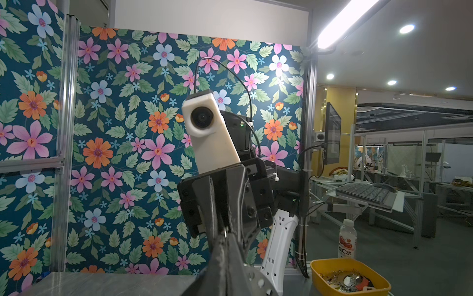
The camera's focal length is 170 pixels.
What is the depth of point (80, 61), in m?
0.697
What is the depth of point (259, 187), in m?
0.199
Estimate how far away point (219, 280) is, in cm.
6.3
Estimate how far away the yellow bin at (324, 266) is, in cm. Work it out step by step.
True size ≈ 26.3 cm
Opposite edges: (311, 277), (382, 277)
Size in the image = 382 - 311 = 71 px
Depth = focal length · true size / size in the image = 170 · 26.3 / 71 = 63.0 cm
